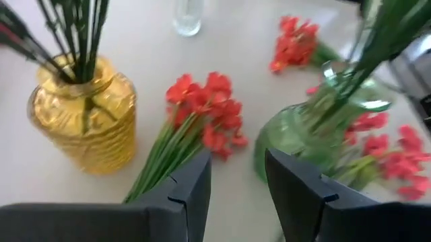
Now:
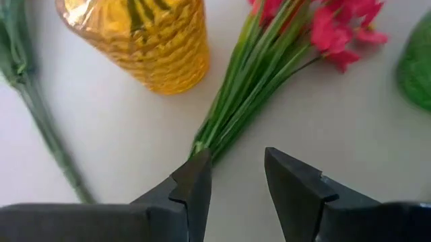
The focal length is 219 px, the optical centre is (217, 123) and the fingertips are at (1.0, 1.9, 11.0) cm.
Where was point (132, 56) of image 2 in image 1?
[79, 148]
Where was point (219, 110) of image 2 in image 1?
[141, 183]
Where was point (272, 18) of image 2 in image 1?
[180, 125]
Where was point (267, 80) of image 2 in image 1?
[176, 164]
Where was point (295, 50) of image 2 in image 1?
[195, 146]
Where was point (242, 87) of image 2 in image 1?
[158, 169]
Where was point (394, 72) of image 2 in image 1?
[253, 162]
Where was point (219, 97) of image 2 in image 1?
[140, 177]
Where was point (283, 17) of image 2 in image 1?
[187, 125]
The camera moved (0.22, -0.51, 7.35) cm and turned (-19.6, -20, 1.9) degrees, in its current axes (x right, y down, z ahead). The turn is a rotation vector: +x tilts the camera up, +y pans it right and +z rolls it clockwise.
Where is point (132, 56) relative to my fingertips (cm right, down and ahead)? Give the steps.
Same point in image 1: (79, 148)
Lens distortion: small
Corrected for the turn = (79, 148) rotated by (19.6, 20, -1.9) degrees = (168, 76)
Disparity in x = 168 - 132 = 36 px
Pixels from centre = 168 - 217 = -49 px
Depth = (focal length × move right - pixels from centre × move ahead) / disparity = (219 × 0.22 - (-49) × 7.35) / 36 = (48.18 - (-360.15)) / 36 = 408.33 / 36 = 11.3 cm
Right of the camera = (x - centre x) × depth / focal length = (132 - 217) × 11.3 / 219 = -4.4 cm
Down from the camera = (y - centre y) × depth / focal length = (56 - 123) × 11.3 / 219 = -3.5 cm
From the fingertips = (right, down, depth) - fingertips = (-4.4, -3.5, 11.3) - (1.0, 1.9, 11.0) = (-5.4, -5.4, 0.3) cm
Would closing now pinch that exact spot? no
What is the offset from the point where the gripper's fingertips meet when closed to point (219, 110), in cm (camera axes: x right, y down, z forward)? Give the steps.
Same point in image 1: (141, 183)
Lens distortion: small
Corrected for the turn = (141, 183) rotated by (19.6, 20, -1.9) degrees = (223, 106)
Disparity in x = 223 - 219 = 4 px, too small to triangulate
Estimated depth ≈ 14.4 cm
Right of the camera = (x - centre x) × depth / focal length = (219 - 217) × 14.4 / 219 = 0.1 cm
Down from the camera = (y - centre y) × depth / focal length = (110 - 123) × 14.4 / 219 = -0.9 cm
From the fingertips = (right, down, depth) - fingertips = (0.1, -0.9, 14.4) - (1.0, 1.9, 11.0) = (-0.9, -2.8, 3.4) cm
Would closing now pinch that exact spot? no
